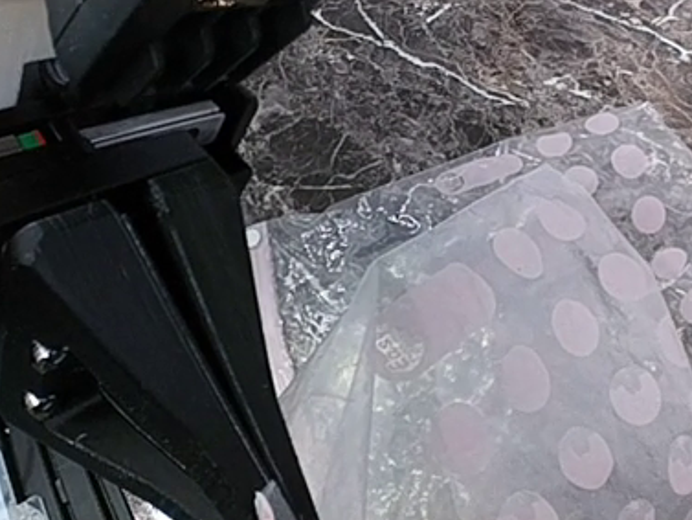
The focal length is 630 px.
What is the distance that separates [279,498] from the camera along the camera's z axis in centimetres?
10.8

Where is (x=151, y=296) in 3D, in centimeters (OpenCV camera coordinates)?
(-3.2, 0.6, 10.2)

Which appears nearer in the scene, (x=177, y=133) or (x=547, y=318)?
(x=177, y=133)

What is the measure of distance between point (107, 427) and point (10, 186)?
58mm

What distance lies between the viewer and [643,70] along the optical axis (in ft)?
1.70

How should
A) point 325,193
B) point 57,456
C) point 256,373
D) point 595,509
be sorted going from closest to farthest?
point 256,373, point 595,509, point 57,456, point 325,193

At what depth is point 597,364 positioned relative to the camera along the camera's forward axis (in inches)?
11.10

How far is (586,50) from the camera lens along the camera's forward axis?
540 mm

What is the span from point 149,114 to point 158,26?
61 mm

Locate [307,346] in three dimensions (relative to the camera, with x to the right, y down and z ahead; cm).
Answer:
(-2.6, 5.8, 41.9)

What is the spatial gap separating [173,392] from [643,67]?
1.821 feet

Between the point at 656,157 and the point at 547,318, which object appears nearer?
the point at 547,318

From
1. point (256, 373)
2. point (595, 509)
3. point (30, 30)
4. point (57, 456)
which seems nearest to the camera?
point (30, 30)

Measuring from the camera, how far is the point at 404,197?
1.499 ft

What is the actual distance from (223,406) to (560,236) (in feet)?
0.81

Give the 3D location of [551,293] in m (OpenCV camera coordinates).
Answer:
(0.101, 0.016, 0.299)

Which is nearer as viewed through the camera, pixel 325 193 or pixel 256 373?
pixel 256 373

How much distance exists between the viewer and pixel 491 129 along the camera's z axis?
50.3 cm

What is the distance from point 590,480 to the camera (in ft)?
0.86

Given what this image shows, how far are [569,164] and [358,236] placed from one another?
0.16 m

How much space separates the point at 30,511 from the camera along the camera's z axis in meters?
0.37

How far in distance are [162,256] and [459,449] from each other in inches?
8.33

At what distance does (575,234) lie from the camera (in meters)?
0.31
